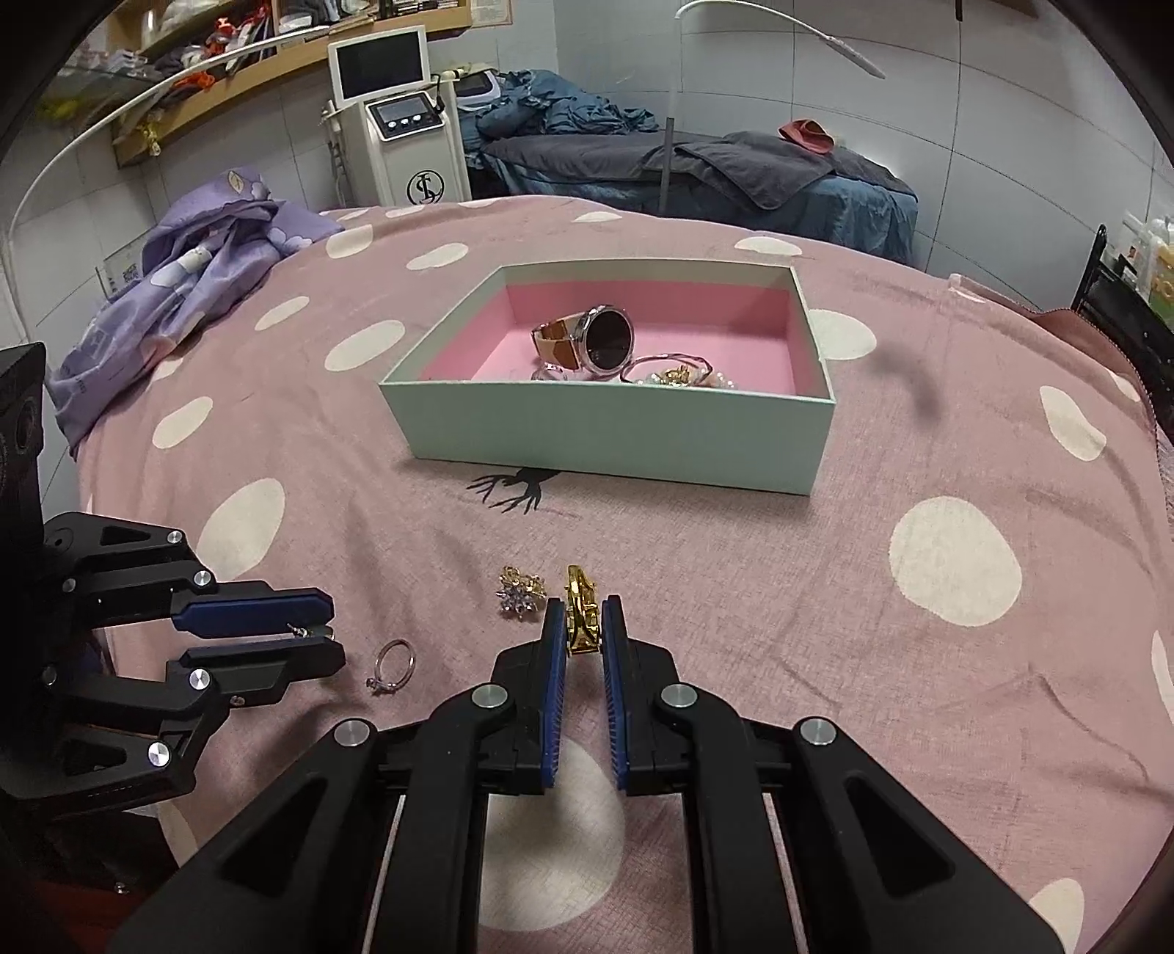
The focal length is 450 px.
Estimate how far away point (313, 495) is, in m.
0.204
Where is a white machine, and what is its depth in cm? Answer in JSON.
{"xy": [397, 133], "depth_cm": 97.7}
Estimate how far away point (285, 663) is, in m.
0.106
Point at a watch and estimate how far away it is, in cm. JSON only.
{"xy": [593, 339], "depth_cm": 23.7}
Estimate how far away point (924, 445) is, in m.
0.180
